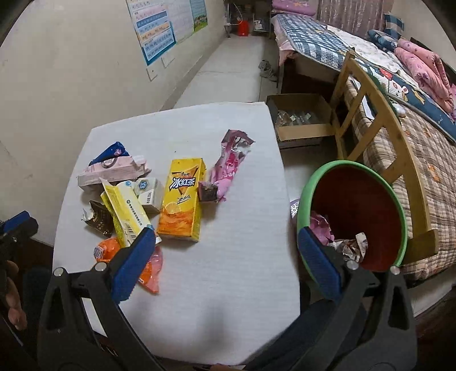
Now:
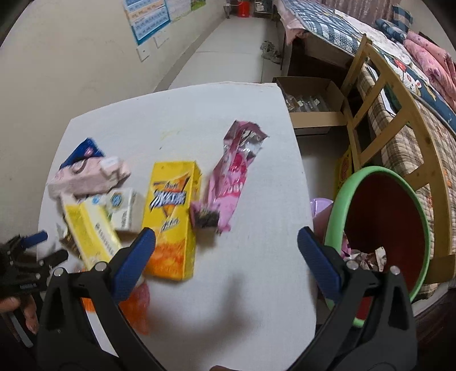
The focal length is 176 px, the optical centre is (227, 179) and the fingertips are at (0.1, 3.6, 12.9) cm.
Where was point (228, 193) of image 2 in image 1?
[224, 177]
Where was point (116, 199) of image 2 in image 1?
[143, 184]
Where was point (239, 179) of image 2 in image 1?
[233, 170]
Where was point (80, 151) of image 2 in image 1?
[110, 151]
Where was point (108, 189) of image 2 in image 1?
[136, 178]
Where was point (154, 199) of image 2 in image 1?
[172, 183]
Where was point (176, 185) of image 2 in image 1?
[188, 174]
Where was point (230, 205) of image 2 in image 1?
[225, 184]
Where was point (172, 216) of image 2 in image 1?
[185, 194]
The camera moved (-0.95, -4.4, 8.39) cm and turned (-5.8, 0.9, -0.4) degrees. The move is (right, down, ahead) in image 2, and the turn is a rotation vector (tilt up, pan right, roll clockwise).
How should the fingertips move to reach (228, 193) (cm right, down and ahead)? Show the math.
Match in image 1: (224, 177)
Lens distortion: small
With the camera's turn undone = (224, 177) rotated by (5.8, -0.9, 0.4) degrees = (221, 159)
Disparity in y = 159 - 193 = -34 px
Pixels from centre = 159 - 179 = -20 px
Depth = (focal length * move down - pixels from centre * move ahead) / disparity = (176 * (-4.4) - (-20) * 8.39) / (-34) = (-774.4 - (-167.8)) / (-34) = -606.6 / (-34) = 17.8 cm
Right of the camera = (x - centre x) * depth / focal length = (228 - 227) * 17.8 / 176 = 0.1 cm
Down from the camera = (y - centre y) * depth / focal length = (193 - 179) * 17.8 / 176 = 1.4 cm
From the fingertips = (right, down, depth) - fingertips = (0.1, 1.4, 17.8) - (0.1, 3.6, 12.9) = (0.0, -2.2, 4.9) cm
If I closed now, would that point be between the fingertips? no
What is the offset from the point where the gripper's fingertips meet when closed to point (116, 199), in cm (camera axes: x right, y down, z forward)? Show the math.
Match in image 1: (143, 184)
Lens distortion: too large to triangulate
Depth ~ 18.4 cm
Right of the camera ~ -13.5 cm
Down from the camera ~ 2.5 cm
From the fingertips = (right, down, depth) - fingertips = (-13.5, 2.5, 18.4) - (0.1, 3.6, 12.9) = (-13.6, -1.1, 5.5) cm
If I closed now, would that point be between the fingertips? no
